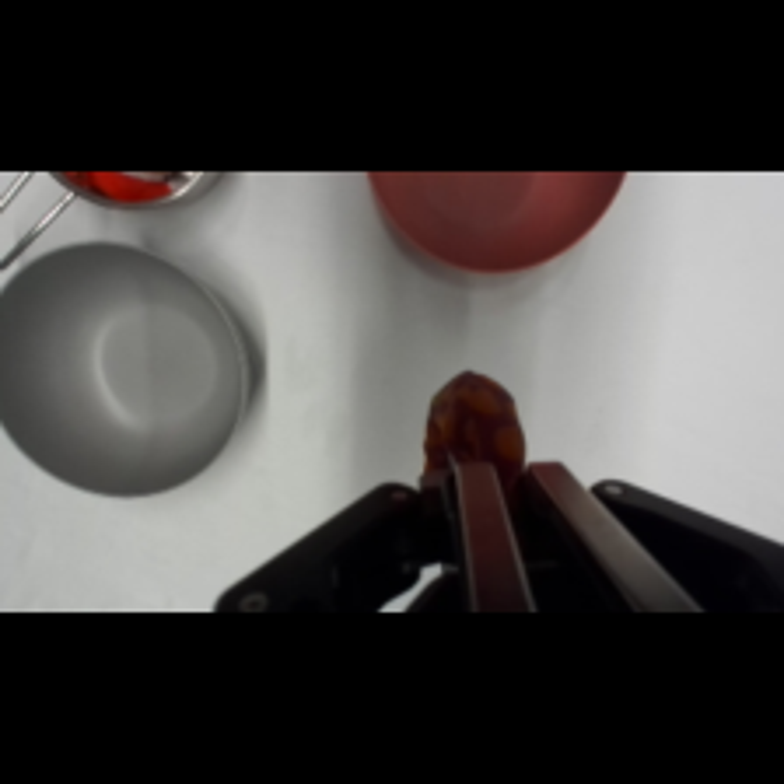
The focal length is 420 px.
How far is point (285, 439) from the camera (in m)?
0.362
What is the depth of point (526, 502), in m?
0.116
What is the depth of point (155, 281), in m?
0.322
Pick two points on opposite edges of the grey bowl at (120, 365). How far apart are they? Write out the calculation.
Real size ≈ 17.5 cm
Opposite edges: (126, 246), (126, 495)
Size in pixels = 495 - 246 = 249 px
